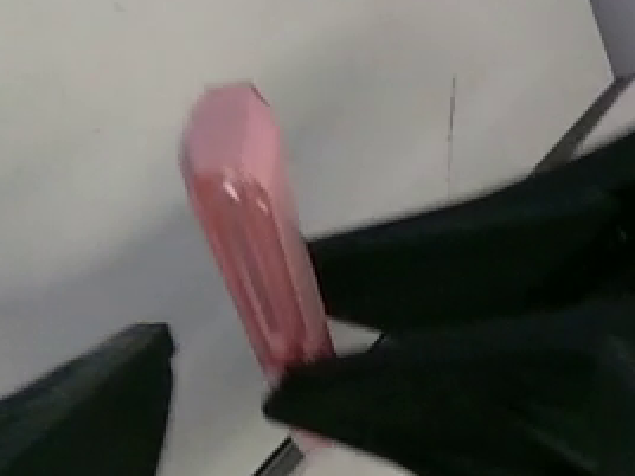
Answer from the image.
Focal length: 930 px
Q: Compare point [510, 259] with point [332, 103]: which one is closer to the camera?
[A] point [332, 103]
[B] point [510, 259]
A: B
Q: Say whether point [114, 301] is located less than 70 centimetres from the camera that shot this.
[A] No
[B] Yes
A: B
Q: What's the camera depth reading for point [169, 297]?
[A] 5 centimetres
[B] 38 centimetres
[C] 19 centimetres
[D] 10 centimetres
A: B
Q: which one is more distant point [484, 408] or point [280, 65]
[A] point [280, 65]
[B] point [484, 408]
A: A
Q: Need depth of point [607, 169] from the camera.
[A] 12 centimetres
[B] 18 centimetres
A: B
